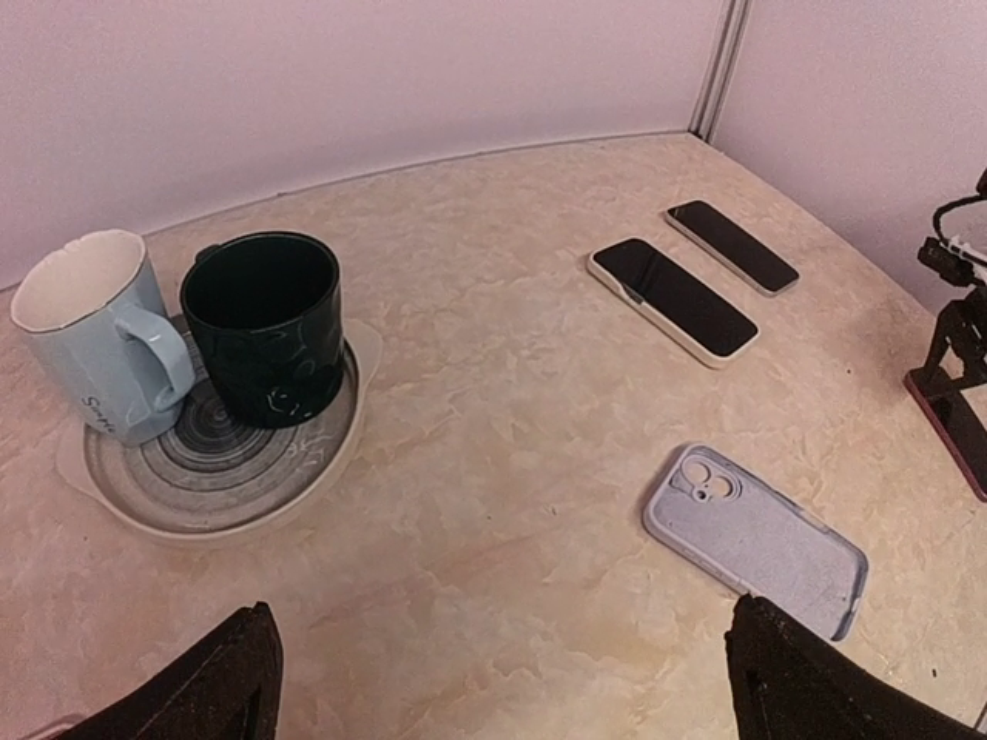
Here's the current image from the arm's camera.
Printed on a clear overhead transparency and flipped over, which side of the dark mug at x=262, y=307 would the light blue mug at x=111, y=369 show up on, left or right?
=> Right.
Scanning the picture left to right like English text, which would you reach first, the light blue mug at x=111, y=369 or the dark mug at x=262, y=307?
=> The light blue mug.
